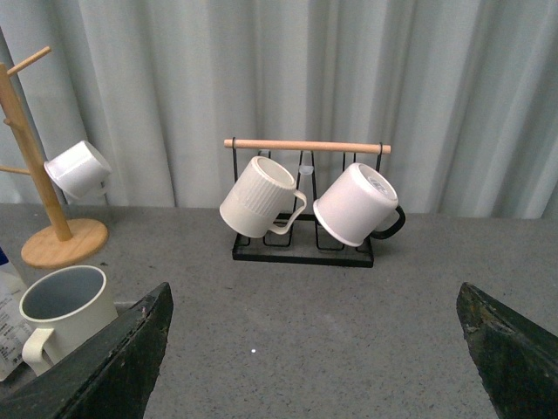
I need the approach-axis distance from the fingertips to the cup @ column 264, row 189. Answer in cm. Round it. 36 cm.
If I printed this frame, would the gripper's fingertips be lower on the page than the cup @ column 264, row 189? Yes.
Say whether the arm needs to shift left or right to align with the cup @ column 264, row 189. Left.
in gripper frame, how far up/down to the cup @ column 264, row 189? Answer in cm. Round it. Down by 15 cm.
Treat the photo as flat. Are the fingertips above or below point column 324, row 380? Above.
